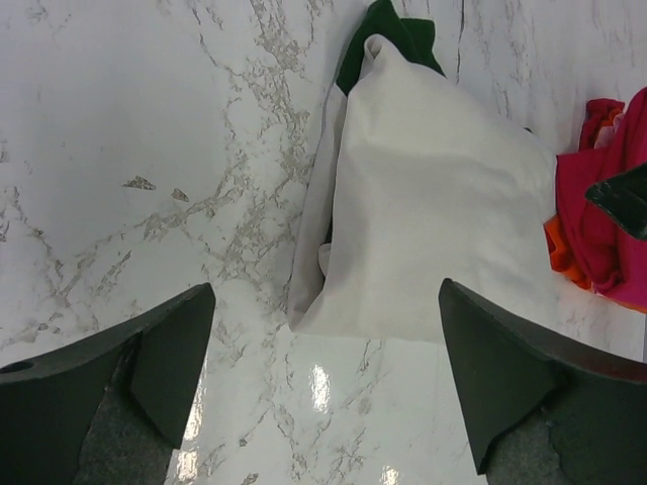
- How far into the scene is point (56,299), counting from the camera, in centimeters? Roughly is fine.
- About 18 centimeters
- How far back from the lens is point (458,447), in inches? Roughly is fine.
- About 14 inches
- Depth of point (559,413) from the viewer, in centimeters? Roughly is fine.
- About 7 centimeters
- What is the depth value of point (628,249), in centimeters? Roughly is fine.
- About 39 centimeters
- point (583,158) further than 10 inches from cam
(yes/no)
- Yes
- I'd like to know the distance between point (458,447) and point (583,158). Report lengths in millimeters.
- About 338 millimeters
